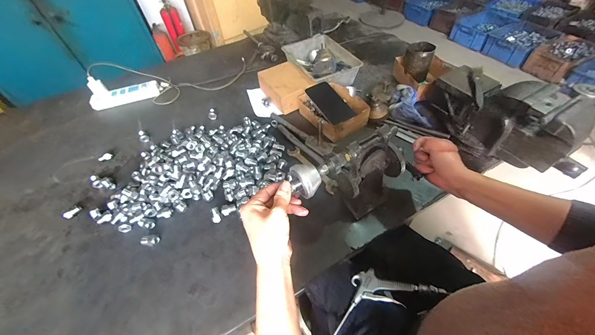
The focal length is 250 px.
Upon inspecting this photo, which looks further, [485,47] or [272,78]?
[485,47]

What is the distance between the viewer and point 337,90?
73.0cm

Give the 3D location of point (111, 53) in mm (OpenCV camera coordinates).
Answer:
(-1325, -813, 1786)

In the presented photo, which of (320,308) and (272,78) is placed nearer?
(320,308)

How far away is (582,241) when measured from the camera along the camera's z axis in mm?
357

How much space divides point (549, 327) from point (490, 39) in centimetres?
250.7

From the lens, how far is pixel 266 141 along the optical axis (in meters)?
0.66

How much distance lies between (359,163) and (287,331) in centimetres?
27.0

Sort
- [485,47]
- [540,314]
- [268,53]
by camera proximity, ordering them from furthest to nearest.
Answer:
[485,47] > [268,53] > [540,314]

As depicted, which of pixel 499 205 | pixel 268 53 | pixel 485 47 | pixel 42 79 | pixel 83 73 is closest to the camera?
pixel 499 205

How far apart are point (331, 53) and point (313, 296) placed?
75.2 centimetres

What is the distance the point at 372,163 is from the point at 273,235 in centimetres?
21.7

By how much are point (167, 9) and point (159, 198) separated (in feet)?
7.72

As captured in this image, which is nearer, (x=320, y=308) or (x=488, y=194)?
(x=488, y=194)

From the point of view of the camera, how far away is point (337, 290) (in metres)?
0.55

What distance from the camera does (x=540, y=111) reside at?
46.8 cm

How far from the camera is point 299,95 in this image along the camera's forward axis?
0.72 meters

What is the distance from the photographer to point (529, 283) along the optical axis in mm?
250

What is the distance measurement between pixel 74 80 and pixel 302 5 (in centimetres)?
164.1

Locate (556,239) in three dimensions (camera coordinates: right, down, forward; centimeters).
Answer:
(38.6, 10.8, 37.5)

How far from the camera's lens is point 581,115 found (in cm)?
45.8

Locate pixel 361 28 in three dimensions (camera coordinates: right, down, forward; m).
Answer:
(0.280, -0.610, 1.104)

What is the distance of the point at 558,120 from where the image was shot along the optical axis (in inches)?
17.90
